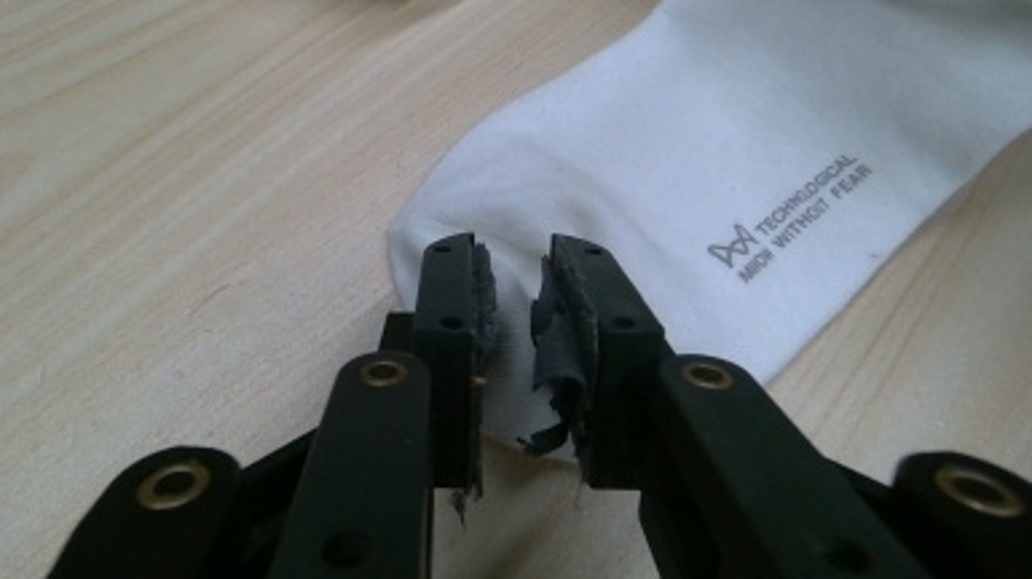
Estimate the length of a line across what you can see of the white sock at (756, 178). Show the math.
Real size ≈ 8.3 cm
Edges: (641, 28), (848, 299)
Apparent size = √((848 − 641)² + (299 − 28)²) = 341 px
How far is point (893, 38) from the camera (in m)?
0.14
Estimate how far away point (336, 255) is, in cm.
12.2
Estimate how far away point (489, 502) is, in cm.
10.0
